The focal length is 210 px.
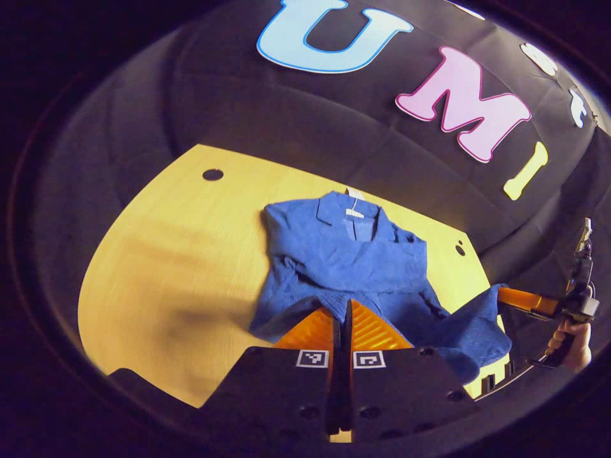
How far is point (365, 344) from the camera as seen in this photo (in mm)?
83

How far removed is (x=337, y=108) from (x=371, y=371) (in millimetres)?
550

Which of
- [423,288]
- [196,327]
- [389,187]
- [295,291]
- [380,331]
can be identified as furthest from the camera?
[389,187]

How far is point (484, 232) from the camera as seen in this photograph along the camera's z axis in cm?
72.2

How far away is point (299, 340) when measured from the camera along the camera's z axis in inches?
3.64

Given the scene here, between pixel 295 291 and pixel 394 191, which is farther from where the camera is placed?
pixel 394 191

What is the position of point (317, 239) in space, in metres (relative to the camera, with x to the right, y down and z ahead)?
(0.024, 0.023, 0.394)

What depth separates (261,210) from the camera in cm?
44.2

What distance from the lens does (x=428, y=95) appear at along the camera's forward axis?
33.3 centimetres

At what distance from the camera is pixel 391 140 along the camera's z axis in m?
0.48

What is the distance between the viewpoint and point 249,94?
40.2 centimetres

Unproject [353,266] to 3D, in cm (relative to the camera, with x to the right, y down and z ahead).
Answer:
(8.7, 7.9, 35.9)

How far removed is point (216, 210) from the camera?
39.9 centimetres

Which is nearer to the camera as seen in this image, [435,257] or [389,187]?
[435,257]

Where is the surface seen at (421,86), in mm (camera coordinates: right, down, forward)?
(257, -405, 318)

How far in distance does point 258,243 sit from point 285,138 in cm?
35.2

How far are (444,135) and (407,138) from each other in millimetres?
117

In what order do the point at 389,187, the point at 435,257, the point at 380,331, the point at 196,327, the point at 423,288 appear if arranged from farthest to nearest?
the point at 389,187, the point at 435,257, the point at 423,288, the point at 196,327, the point at 380,331

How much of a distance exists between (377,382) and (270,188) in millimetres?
506

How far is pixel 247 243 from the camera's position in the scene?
36.7 centimetres

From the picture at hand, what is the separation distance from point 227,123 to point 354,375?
0.64 metres

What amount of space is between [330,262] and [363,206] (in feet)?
0.93

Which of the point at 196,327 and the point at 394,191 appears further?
the point at 394,191
